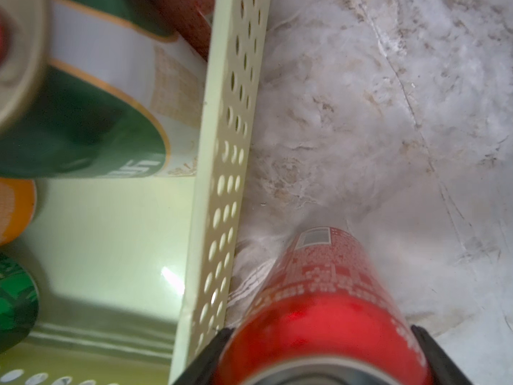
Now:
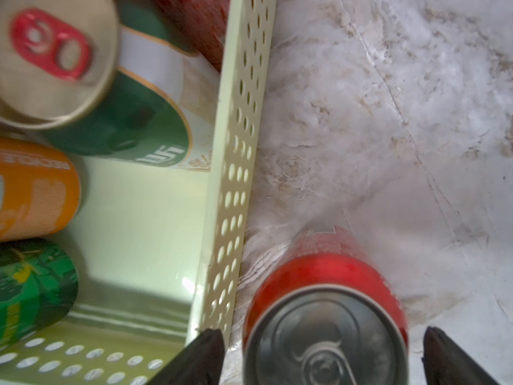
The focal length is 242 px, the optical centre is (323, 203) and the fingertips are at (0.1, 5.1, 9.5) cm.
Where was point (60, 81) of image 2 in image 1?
out of view
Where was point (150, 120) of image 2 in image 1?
[108, 133]
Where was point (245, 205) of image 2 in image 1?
[236, 216]
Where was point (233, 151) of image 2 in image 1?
[222, 160]
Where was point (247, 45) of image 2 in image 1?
[240, 27]
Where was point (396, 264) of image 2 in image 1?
[402, 280]
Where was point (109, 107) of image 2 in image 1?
[44, 117]
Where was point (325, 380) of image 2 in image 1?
out of view
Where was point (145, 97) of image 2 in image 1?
[99, 103]
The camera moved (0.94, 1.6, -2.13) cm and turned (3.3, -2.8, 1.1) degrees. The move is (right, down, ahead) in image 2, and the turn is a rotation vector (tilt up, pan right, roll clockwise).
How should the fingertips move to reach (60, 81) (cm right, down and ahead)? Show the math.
Same point in image 1: out of view, so can't triangulate
Depth ≈ 7.6 cm
Right of the camera ≈ -8.3 cm
Down from the camera ≈ -3.6 cm
Offset = (right, down, depth) − fingertips = (-8.3, -3.6, 7.6) − (0.1, 5.1, 9.5) = (-8.4, -8.7, -1.9) cm
Between the fingers? no
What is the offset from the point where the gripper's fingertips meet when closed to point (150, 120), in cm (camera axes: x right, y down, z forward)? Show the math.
Same point in image 1: (108, 133)
Lens distortion: small
Without the rotation = (108, 133) rotated by (-3.3, 2.8, -1.1) degrees = (130, 154)
Disparity in y = 154 − 120 = 34 px
Pixels from centre = 154 − 203 = -49 px
Depth = (focal length × move down − pixels from centre × move ahead) ÷ disparity = (242 × 1.6 − (-49) × (-2.13)) ÷ 34 = (387.2 − 104.37) ÷ 34 = 282.83 ÷ 34 = 8.3 cm
Right of the camera ≈ -6.0 cm
Down from the camera ≈ -2.6 cm
Offset = (right, down, depth) − fingertips = (-6.0, -2.6, 8.3) − (0.1, 5.1, 9.5) = (-6.1, -7.7, -1.2) cm
Between the fingers? no
